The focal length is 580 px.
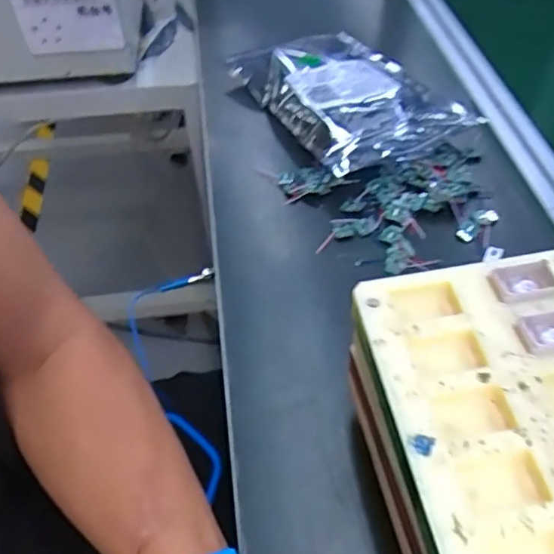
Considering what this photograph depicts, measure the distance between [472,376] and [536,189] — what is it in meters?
0.320

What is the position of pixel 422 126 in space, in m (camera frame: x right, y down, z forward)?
(0.140, -0.145, 0.545)

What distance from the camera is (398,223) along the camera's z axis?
0.501m

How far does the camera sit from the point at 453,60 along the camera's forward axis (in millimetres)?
715

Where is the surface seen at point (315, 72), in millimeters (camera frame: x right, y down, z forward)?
(40, -217, 601)

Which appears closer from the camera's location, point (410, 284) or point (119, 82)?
point (410, 284)

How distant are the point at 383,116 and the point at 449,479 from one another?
1.295ft

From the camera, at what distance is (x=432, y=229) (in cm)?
49.8

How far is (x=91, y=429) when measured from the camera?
0.316 m

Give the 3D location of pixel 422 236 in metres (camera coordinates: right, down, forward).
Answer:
(0.126, -0.035, 0.491)

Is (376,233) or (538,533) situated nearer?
(538,533)

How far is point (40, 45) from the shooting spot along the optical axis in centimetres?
75.9

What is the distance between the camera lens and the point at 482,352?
0.905 feet

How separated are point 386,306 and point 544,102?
1048 mm

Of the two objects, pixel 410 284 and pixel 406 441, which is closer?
pixel 406 441

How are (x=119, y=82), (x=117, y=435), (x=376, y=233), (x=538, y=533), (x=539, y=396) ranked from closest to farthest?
(x=538, y=533) → (x=539, y=396) → (x=117, y=435) → (x=376, y=233) → (x=119, y=82)

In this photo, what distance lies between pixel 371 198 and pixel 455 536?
34.5 cm

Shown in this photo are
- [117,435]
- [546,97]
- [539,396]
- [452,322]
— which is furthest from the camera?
[546,97]

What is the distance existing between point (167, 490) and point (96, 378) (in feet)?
0.242

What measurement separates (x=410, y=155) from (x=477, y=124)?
0.081 meters

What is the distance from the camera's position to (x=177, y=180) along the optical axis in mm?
1535

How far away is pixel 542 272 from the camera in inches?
11.88

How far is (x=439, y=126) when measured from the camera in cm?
54.2
